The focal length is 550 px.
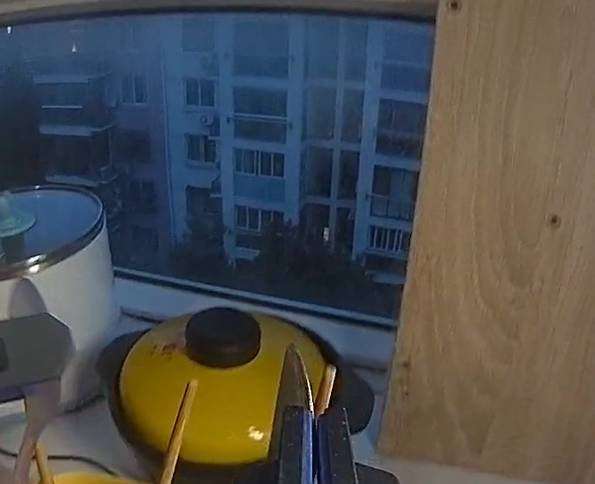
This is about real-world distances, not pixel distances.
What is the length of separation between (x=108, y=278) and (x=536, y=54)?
1.210 ft

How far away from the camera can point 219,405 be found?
32.5 cm

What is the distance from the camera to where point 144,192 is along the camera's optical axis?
54.1 cm

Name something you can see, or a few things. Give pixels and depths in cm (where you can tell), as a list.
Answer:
- wooden board (566, 193): 31.2 cm
- thin dark-red spoon (298, 379)

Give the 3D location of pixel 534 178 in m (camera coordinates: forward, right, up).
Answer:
(0.316, 0.146, 0.041)

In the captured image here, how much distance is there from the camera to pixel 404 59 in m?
0.410

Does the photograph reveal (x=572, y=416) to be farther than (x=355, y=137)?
No

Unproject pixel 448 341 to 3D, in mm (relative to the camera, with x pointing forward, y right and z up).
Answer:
(367, 105, -68)

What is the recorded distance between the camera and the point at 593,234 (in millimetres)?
314

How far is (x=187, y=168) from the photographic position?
51.5cm

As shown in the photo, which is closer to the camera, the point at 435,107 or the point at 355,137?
the point at 435,107

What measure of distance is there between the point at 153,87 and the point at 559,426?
0.451m

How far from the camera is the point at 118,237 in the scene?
22.69 inches

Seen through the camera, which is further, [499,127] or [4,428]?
[4,428]

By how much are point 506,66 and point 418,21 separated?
0.112m

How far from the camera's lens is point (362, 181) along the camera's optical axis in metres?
0.467

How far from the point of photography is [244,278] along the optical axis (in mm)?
548
